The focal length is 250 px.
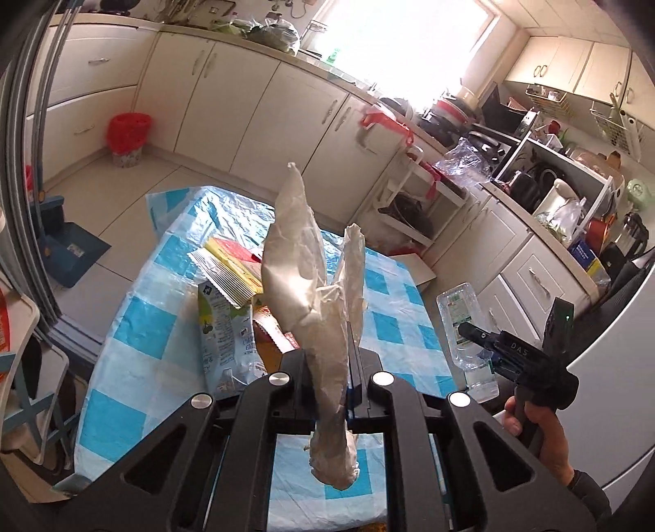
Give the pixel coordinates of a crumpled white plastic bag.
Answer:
[311,287]

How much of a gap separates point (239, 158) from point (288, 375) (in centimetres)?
132.2

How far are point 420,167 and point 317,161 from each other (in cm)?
51.4

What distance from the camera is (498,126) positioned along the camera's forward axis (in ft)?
3.988

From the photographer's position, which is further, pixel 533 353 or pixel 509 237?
pixel 509 237

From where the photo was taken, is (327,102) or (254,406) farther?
(327,102)

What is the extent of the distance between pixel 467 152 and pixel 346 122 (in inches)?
23.55

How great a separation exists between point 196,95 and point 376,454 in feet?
4.778

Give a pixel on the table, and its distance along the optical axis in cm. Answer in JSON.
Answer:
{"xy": [135, 327], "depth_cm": 18.9}

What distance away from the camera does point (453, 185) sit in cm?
104.0

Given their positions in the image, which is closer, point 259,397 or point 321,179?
point 259,397

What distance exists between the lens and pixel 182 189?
441 millimetres

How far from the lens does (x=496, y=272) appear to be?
833 millimetres

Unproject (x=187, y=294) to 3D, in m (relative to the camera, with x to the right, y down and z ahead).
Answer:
(-0.158, 0.032, 0.254)

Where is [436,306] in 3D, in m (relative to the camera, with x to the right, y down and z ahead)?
(0.510, 0.187, 1.080)

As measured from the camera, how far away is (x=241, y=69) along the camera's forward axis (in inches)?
34.45

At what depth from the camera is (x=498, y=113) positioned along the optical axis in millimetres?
1196

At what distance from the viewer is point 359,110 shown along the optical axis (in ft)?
3.406

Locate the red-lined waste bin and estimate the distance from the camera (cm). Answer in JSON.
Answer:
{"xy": [127, 137], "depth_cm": 81.1}

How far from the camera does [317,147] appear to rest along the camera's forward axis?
45.73 inches
